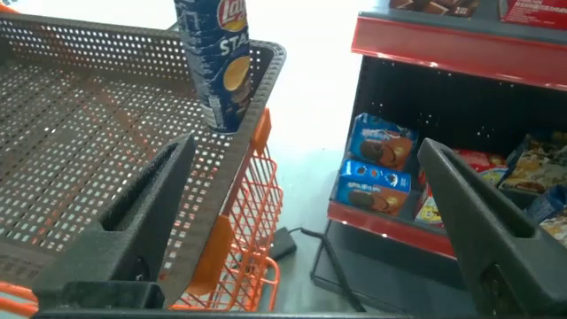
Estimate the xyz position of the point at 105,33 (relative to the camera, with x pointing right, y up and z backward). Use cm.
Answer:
(-26.9, 19.8, -43.5)

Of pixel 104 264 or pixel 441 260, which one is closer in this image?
pixel 104 264

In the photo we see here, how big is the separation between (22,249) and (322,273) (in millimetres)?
883

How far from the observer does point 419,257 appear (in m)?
1.03

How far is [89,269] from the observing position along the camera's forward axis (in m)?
0.07

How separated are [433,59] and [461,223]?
28.2 centimetres

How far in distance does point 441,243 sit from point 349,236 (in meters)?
0.49

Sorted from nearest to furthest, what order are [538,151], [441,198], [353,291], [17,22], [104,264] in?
[104,264], [441,198], [17,22], [538,151], [353,291]

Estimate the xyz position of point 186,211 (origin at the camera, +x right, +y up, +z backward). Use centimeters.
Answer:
(-10.6, -5.3, -31.7)

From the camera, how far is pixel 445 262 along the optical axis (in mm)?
1017

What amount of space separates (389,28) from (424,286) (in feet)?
3.10

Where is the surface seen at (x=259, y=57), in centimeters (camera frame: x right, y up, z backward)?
(-3.3, 14.6, -39.8)

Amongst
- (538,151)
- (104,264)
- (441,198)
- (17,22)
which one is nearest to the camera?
(104,264)

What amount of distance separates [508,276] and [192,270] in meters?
0.18

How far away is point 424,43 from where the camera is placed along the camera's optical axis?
1.041 feet

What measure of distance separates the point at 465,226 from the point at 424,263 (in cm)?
108.2

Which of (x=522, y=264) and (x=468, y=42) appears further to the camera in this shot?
(x=468, y=42)

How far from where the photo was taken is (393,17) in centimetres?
32.1

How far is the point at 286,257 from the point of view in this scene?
1103 millimetres

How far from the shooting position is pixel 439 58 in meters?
0.32

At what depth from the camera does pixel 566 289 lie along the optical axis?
0.216 feet

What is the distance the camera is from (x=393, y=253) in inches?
41.17

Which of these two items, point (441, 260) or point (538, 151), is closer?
point (538, 151)
